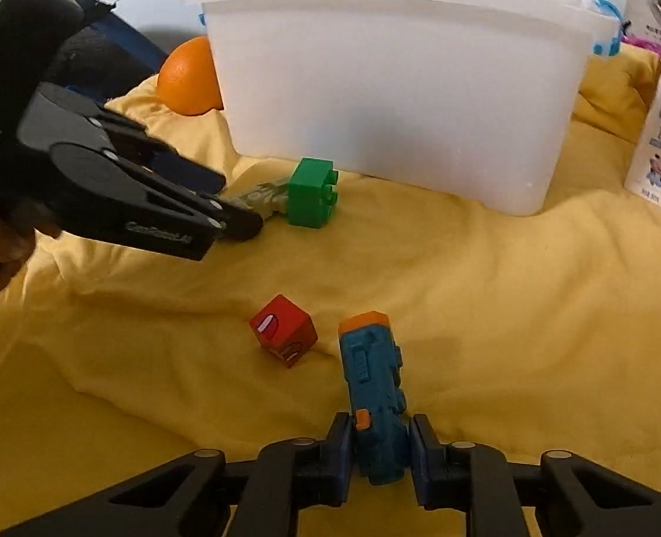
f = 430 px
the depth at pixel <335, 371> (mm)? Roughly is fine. approx. 182 mm
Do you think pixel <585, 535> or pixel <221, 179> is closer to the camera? pixel <585, 535>
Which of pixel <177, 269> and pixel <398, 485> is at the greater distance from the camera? pixel <177, 269>
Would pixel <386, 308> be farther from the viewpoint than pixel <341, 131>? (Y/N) N
